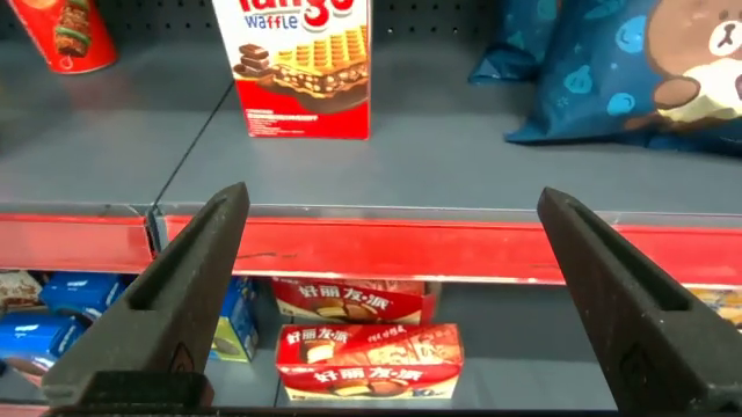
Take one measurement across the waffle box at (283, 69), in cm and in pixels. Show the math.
True size: about 9.7 cm
Opposite edges: (232, 69), (369, 69)
Apparent size = 369 - 232 = 137 px
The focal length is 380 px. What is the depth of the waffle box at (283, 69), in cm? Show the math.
Distance = focal length * true size / apparent size = 380 * 9.7 / 137 = 26.9 cm
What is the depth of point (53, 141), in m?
0.308
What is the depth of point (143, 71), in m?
0.402
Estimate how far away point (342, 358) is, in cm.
48.3
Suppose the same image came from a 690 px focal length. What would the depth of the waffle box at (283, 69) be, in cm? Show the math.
Distance = focal length * true size / apparent size = 690 * 9.7 / 137 = 48.9 cm
